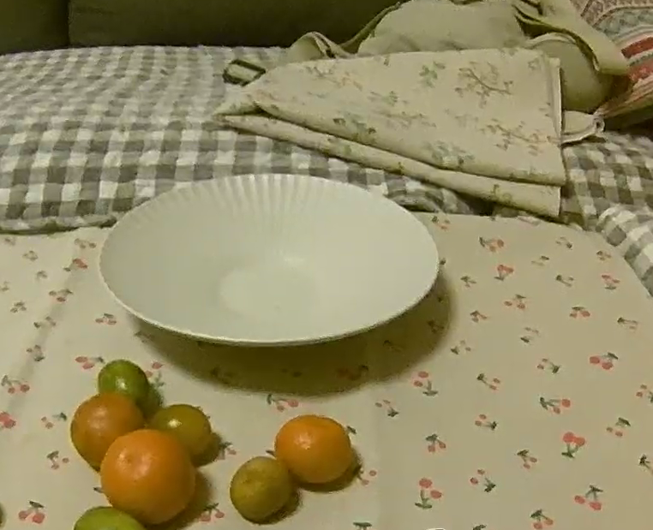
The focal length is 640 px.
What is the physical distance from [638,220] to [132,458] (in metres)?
0.411

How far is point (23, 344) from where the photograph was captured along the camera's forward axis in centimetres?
36.2

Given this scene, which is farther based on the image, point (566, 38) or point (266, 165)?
point (566, 38)

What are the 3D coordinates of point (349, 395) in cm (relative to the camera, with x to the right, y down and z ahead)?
(1.3, 7.1, 34.5)

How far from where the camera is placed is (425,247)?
16.35 inches

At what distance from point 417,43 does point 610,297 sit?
428 mm

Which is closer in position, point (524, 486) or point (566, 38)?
point (524, 486)

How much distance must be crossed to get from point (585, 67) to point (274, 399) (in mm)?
492

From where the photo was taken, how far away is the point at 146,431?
0.881 ft

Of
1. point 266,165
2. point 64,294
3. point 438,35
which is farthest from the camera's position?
point 438,35

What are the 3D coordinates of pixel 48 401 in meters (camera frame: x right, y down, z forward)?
(-0.154, 0.073, 0.325)

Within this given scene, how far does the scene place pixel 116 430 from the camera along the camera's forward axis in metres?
0.282

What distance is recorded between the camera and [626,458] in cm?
30.0

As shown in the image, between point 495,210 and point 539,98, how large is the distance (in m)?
0.166

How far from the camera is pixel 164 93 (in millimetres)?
648

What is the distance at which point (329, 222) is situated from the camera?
0.470m

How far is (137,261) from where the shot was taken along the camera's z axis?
408 mm
